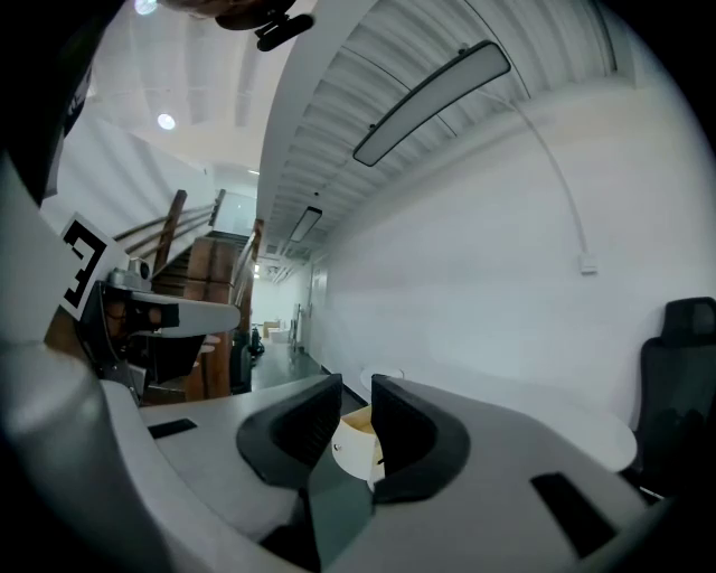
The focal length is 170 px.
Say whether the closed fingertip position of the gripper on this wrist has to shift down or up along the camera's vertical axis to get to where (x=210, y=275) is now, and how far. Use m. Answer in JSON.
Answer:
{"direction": "up", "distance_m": 0.099}

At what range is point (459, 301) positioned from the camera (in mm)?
1006

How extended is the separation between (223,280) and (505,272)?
53.27 inches

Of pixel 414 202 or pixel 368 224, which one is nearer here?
pixel 414 202

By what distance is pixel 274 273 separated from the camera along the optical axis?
4.557 metres

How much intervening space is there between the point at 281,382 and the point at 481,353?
7.978ft

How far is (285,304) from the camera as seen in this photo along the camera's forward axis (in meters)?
4.825

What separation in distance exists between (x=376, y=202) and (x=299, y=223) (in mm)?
1251

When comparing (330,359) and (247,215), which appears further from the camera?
(247,215)

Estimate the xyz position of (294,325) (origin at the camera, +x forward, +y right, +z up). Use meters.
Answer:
(4.120, -1.611, -0.934)

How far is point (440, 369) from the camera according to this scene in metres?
1.026

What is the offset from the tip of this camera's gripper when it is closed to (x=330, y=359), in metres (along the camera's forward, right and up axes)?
(2.416, -0.415, -1.073)

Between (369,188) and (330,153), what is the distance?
735 mm

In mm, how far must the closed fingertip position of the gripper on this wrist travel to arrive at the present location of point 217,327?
123

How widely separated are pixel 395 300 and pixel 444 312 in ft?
1.692

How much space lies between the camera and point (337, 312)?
2542 millimetres

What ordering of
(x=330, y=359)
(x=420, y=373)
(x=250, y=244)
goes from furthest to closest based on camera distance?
(x=330, y=359) → (x=250, y=244) → (x=420, y=373)

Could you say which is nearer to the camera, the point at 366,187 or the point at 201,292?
the point at 201,292

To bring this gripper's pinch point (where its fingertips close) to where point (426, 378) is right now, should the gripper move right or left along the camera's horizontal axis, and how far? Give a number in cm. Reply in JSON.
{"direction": "right", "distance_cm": 52.2}

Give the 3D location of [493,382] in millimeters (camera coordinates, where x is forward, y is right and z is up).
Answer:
(714, 772, -526)

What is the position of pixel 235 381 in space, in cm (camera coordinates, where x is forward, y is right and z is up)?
(141.6, -129.5, -98.1)

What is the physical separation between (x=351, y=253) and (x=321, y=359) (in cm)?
191.5

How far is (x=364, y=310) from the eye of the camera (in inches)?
76.37

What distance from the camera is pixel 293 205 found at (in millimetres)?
2486

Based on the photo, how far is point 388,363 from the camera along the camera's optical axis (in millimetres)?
1461

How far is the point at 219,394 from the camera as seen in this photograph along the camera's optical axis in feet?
1.511

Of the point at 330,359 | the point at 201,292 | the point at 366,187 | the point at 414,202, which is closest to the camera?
the point at 201,292
